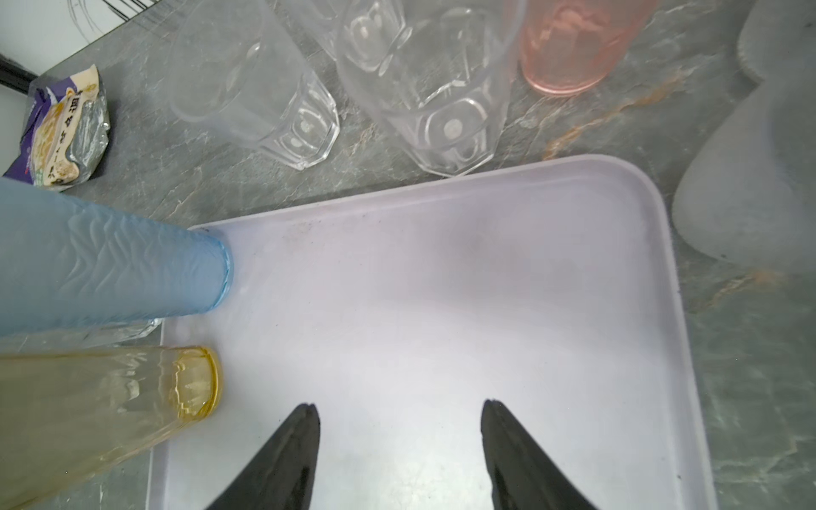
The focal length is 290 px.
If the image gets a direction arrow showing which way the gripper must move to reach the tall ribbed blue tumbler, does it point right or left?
left
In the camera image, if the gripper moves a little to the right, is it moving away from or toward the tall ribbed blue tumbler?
away from
